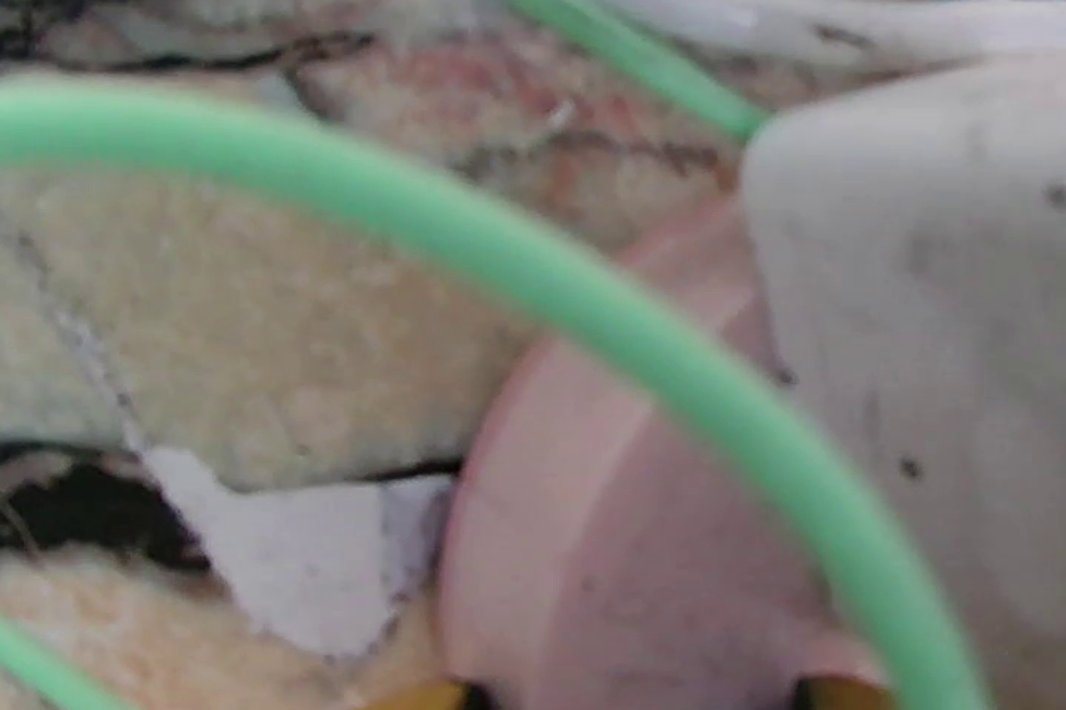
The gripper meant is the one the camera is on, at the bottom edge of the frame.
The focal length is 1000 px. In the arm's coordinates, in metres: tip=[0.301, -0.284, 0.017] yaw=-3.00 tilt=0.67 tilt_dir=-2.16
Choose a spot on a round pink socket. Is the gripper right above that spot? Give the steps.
Round pink socket: at (641, 620)
Spot straight below the gripper: (588, 692)
Offset right in the picture ≈ 0.001 m
Offset up in the picture ≈ 0.011 m
Picture right, in the arm's axes = (cos(yaw), sin(yaw)) = (cos(-3.00), sin(-3.00)) = (-0.990, -0.141)
Picture up, in the arm's axes = (-sin(yaw), cos(yaw)) = (0.141, -0.990)
Move = offset right · picture right + offset up · picture up = 0.001 · (-0.990, -0.141) + 0.011 · (0.141, -0.990) = (0.001, -0.011) m
Target = tip + move = (0.301, -0.284) + (0.001, -0.011) = (0.302, -0.295) m
Length of the move = √(0.001² + (-0.011)²) = 0.011 m
Lined up (within 0.02 m)? 0.011 < 0.02, so yes
